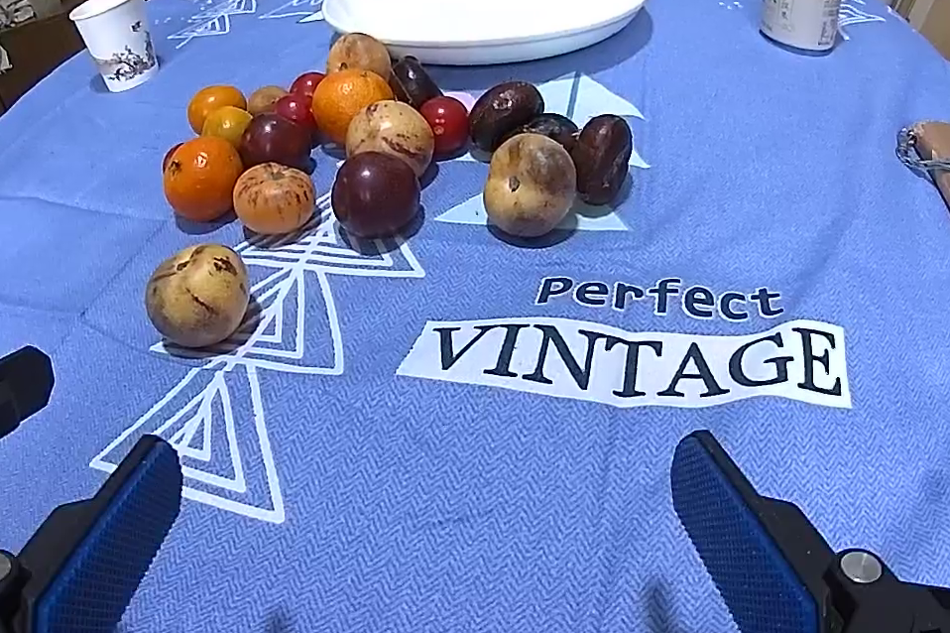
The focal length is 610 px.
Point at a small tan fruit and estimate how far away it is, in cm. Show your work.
Pixel: (195, 295)
Endpoints: (196, 245), (196, 347)
Apparent span = 347 − 245 = 102 px
Real span ≈ 4.1 cm
Depth = focal length × real span / apparent span = 610 × 4.1 / 102 = 24.5 cm
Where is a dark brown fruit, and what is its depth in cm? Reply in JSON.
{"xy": [504, 107], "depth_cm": 30.1}
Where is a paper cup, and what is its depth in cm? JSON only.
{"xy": [113, 27], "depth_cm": 45.1}
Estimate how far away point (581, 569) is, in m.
0.16
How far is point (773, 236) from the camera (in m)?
0.25
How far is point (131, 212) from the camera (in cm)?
33.6
